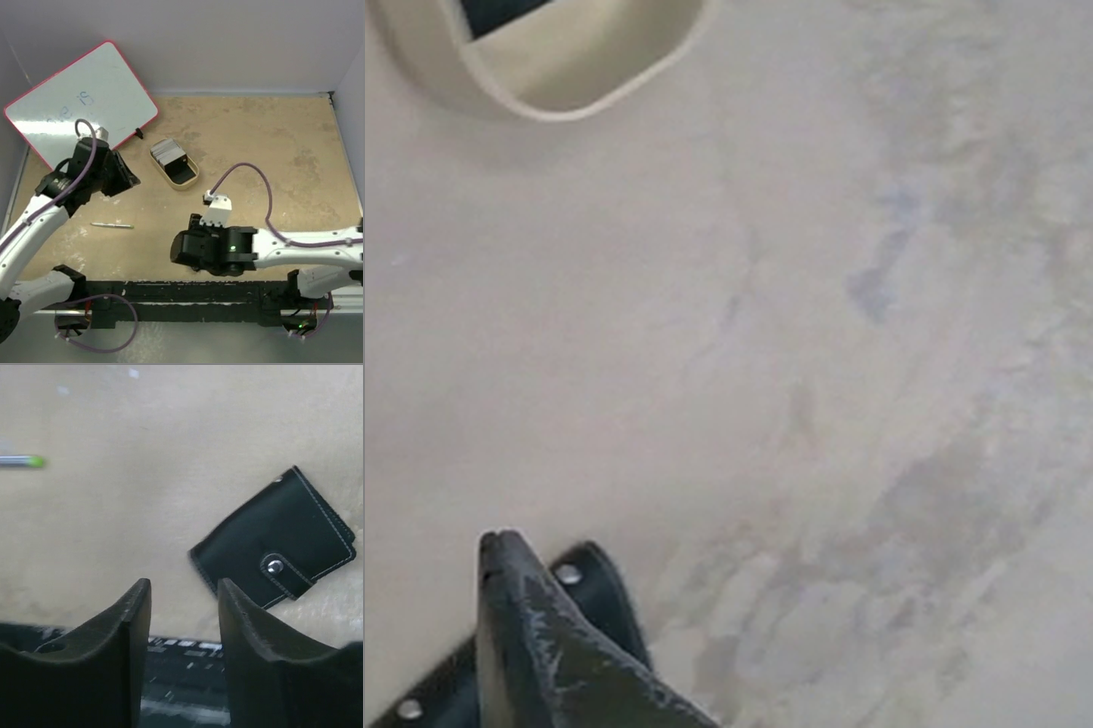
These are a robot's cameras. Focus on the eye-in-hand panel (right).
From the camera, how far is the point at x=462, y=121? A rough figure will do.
Roughly 34 cm.

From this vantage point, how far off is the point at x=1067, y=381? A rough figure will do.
Estimated at 64 cm.

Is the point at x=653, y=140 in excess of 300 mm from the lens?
Yes.

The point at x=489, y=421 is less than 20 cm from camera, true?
No.

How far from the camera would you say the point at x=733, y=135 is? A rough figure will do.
43 cm from the camera.

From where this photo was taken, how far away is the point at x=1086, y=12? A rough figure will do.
58 cm or so.

